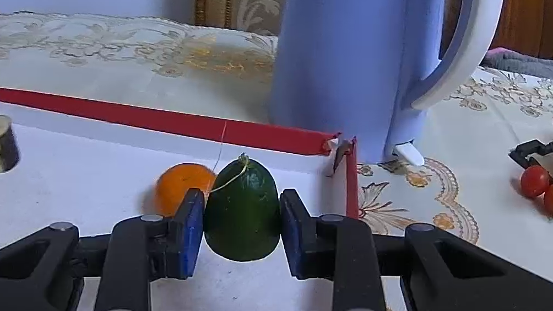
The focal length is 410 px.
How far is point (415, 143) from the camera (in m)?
0.33
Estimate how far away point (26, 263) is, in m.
0.08
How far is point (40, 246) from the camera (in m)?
0.08
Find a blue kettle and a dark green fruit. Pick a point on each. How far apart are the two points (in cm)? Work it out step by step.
Blue kettle: pixel (360, 69), depth ≈ 30.1 cm
Dark green fruit: pixel (240, 219), depth ≈ 12.5 cm
Difference across the image ≈ 10.8 cm
Depth difference = 30.1 - 12.5 = 17.6 cm
Straight-line distance = √(difference across the image² + depth difference²) = √(10.8² + 17.6²) = 20.6 cm
